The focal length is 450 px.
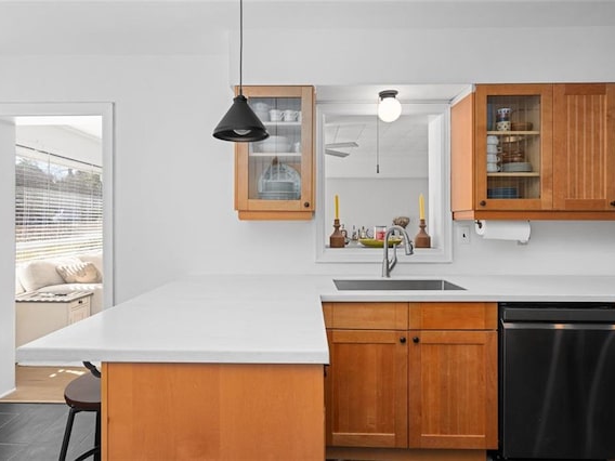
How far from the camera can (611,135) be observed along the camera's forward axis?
246 cm

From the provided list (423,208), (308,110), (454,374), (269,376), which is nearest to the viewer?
(269,376)

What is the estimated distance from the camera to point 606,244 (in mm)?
2839

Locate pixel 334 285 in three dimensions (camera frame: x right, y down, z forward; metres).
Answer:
(0.15, 0.30, 2.49)

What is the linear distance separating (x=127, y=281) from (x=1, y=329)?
1.03m

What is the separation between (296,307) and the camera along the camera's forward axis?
1.77m

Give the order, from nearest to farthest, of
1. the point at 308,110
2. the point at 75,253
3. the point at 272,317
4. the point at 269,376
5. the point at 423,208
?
the point at 269,376
the point at 272,317
the point at 308,110
the point at 423,208
the point at 75,253

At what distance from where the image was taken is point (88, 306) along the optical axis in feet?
14.5

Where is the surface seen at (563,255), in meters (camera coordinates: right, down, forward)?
(1.61, 0.16, 2.85)

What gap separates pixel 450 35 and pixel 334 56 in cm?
67

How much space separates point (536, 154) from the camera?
2534 millimetres

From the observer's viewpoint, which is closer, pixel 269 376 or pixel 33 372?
pixel 269 376

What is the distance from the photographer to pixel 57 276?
4811 mm

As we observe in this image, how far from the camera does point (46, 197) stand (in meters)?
4.85

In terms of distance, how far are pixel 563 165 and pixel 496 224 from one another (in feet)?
1.56

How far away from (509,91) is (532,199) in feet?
2.02

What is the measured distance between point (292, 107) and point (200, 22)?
0.68 meters

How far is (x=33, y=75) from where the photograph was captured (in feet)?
9.67

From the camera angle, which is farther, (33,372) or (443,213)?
(33,372)

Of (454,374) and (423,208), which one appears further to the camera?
(423,208)

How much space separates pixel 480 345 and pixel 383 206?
4.95 ft

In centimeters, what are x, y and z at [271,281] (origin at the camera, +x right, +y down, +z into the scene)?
(-21, 30, 260)

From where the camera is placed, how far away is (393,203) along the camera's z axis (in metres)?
3.47
